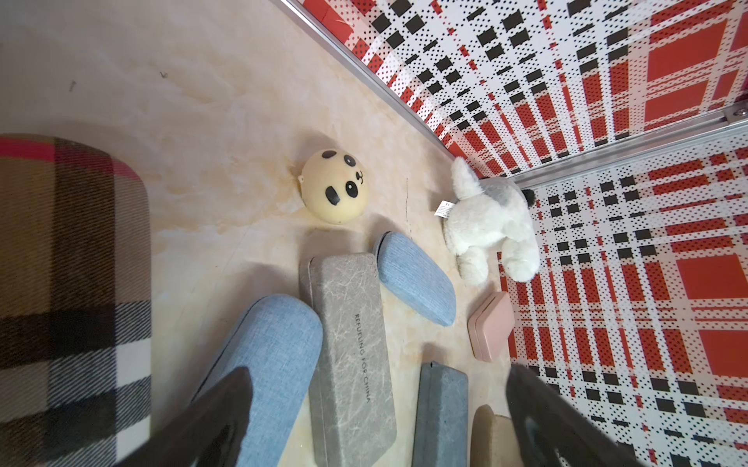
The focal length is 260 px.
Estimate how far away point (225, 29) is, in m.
0.220
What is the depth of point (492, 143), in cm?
58.2
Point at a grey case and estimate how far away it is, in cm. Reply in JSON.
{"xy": [440, 443], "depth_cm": 27.9}
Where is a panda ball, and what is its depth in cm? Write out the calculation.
Position in the image: (333, 180)
Endpoints: (303, 201), (364, 172)
Size in pixels = sqrt((364 - 303)^2 + (201 - 172)^2) = 68 px
True size ≈ 6.1 cm
Distance from the camera = focal length * true size / size in pixels = 260 * 6.1 / 68 = 23.3 cm
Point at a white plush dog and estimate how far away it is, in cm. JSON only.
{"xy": [489, 216], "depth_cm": 38.2}
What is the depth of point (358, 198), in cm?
24.3
